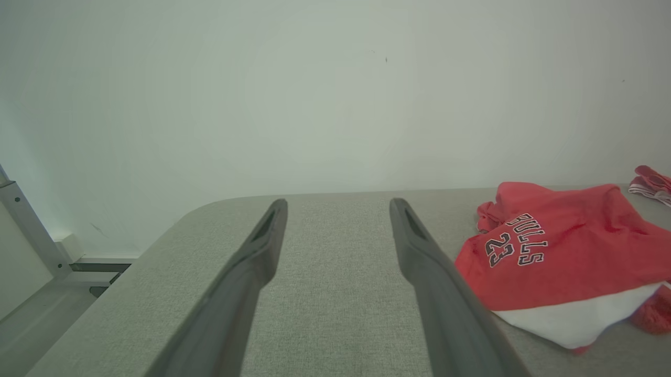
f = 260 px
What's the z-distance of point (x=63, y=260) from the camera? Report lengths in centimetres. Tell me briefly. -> In this image, the depth of point (x=63, y=260) is roughly 71.4cm.
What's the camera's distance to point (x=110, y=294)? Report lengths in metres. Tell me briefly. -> The estimated depth of point (x=110, y=294) from the camera is 0.315m.
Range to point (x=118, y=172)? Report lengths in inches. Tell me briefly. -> In camera coordinates, point (x=118, y=172) has a depth of 26.4in.
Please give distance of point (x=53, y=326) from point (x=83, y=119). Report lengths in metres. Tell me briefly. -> Point (x=53, y=326) and point (x=83, y=119) are 0.593m apart.
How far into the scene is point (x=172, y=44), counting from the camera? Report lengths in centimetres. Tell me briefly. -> The z-distance from the camera to point (x=172, y=44) is 54.2cm.
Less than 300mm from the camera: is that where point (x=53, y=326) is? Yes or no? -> No
